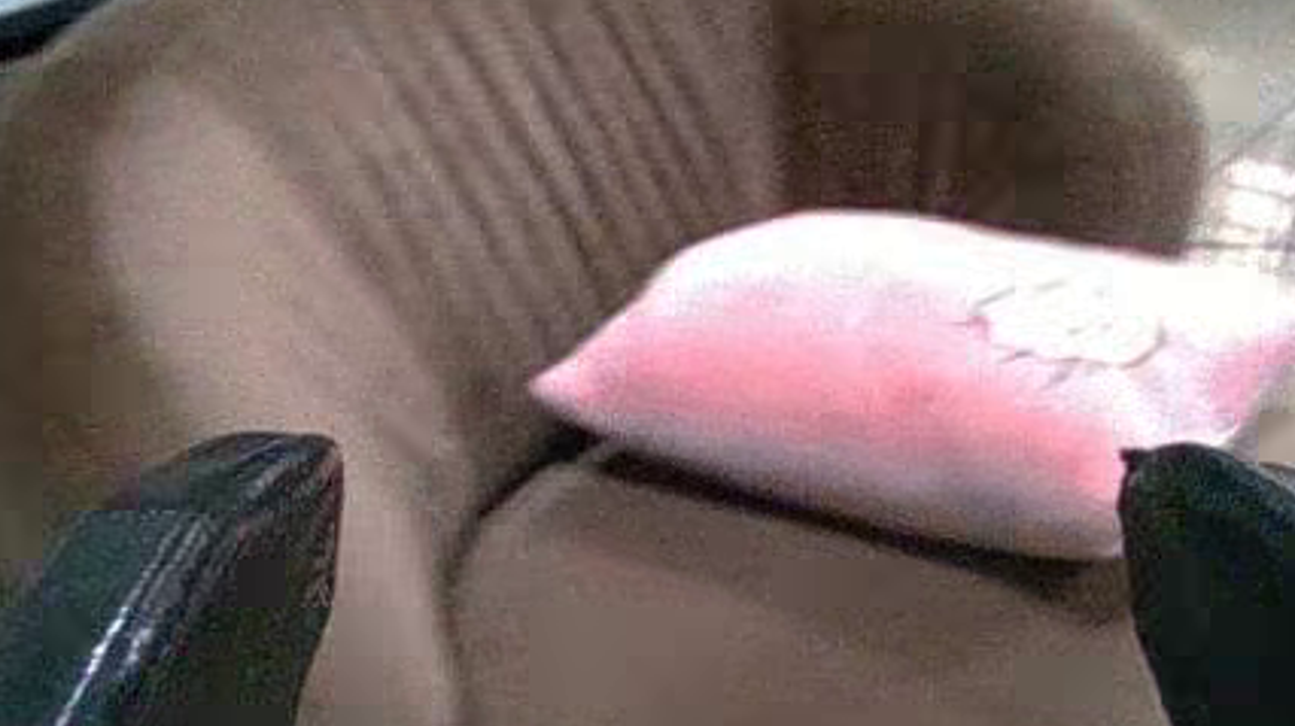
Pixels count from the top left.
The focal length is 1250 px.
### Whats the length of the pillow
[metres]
close to 0.354 m

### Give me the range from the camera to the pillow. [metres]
About 0.621 m from the camera.

